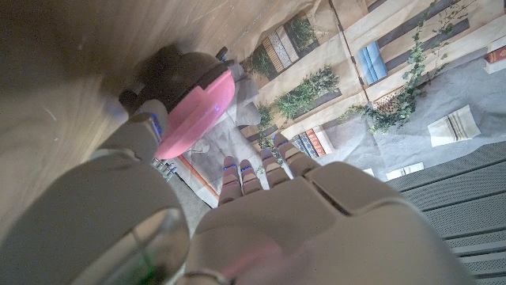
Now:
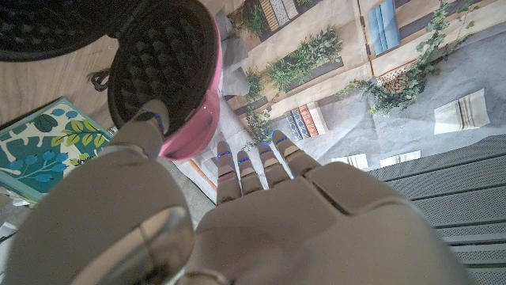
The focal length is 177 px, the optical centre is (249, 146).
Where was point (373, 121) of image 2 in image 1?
[374, 139]
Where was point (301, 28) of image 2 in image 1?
[302, 68]
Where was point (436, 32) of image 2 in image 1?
[417, 63]
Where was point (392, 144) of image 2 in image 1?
[395, 158]
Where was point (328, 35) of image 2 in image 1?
[326, 72]
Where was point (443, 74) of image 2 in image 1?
[430, 96]
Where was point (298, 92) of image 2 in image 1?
[304, 118]
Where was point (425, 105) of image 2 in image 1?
[419, 122]
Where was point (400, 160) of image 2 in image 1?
[405, 172]
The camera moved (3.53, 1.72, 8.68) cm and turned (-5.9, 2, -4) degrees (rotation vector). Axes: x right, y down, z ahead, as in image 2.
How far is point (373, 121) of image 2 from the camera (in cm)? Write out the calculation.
Same point in image 1: (374, 139)
Lens distortion: small
Corrected for the turn = (374, 139) rotated by (5.9, -2, 4) degrees = (367, 129)
Parallax in y = 129 − 121 = 8 px, too small to triangulate
Depth by eye ≈ 65.1 cm
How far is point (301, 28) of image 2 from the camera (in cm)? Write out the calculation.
Same point in image 1: (302, 68)
Lens distortion: small, but non-square pixels can throw off triangulation
Depth by eye ≈ 55.5 cm
